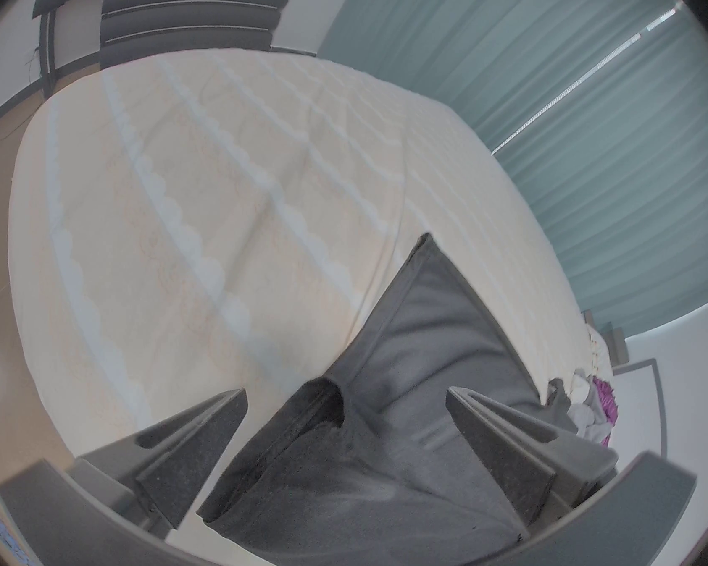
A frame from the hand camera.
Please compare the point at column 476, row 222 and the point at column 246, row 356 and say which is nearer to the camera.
The point at column 246, row 356.
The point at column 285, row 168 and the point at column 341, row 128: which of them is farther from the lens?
The point at column 341, row 128.
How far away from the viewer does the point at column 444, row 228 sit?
27.8 centimetres.
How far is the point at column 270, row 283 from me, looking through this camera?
13.8 centimetres.
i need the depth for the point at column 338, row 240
17.8 centimetres.
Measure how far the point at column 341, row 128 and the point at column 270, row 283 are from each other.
24.0 centimetres.
